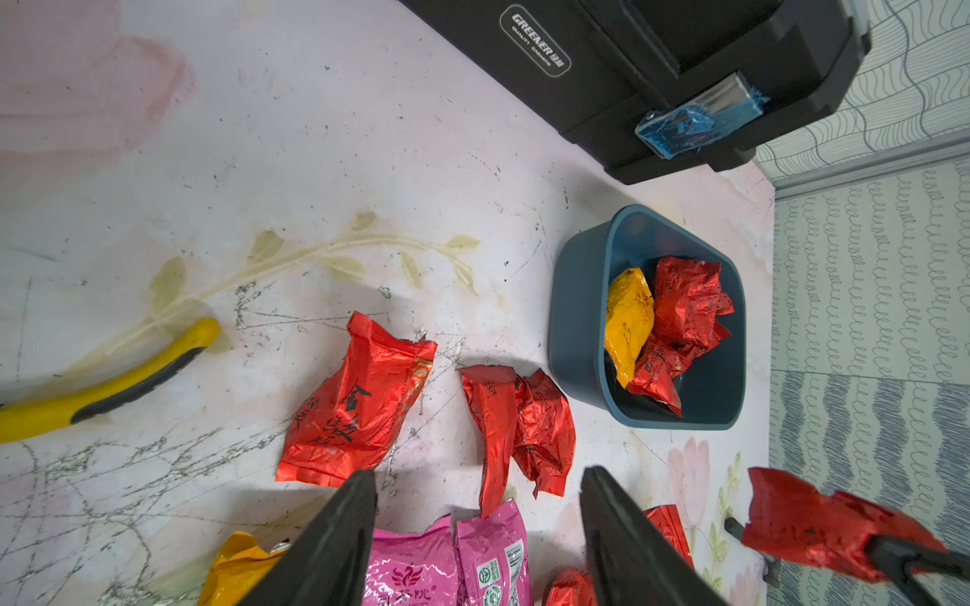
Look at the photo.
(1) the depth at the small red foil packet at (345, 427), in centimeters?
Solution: 17.5
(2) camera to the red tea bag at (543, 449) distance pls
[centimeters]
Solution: 25.3
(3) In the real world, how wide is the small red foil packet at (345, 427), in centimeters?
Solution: 5.0
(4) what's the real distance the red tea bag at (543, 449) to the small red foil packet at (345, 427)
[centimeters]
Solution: 14.7
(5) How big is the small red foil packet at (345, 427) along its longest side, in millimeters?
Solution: 89
